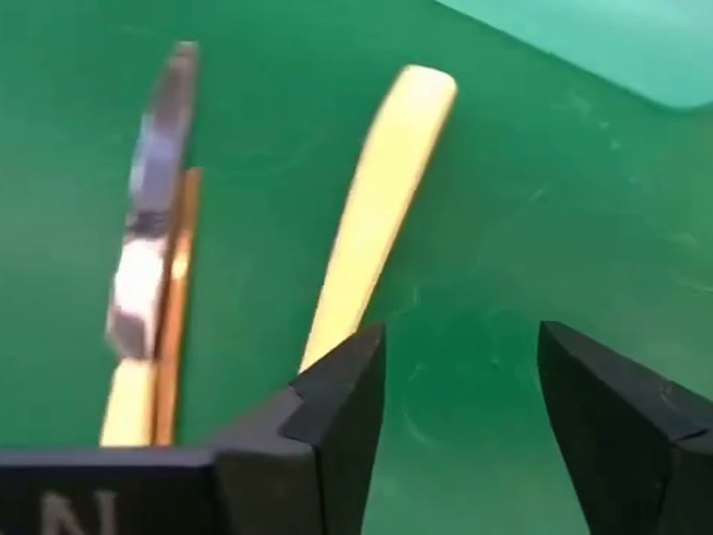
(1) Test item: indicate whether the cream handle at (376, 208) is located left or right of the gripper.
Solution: left
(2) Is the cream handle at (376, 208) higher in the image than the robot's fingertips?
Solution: yes
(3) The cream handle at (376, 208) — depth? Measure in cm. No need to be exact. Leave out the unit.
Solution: 15
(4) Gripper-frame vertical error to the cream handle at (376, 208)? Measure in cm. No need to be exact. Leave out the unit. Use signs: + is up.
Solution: +2
